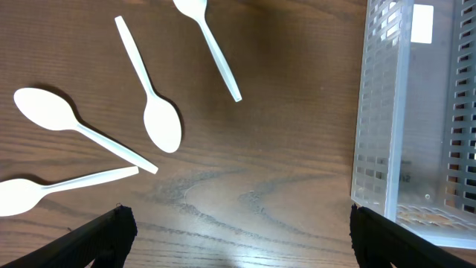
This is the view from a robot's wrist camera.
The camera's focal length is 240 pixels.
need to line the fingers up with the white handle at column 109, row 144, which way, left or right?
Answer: left
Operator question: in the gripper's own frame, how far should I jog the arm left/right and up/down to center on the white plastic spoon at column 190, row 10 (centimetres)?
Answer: left by 5.8 centimetres, up by 7.8 centimetres
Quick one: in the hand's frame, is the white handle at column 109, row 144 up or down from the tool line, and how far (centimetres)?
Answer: down by 5.9 centimetres
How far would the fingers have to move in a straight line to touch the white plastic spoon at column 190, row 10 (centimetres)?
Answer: about 26.1 centimetres
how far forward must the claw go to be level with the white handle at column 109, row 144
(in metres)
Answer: about 0.169 metres
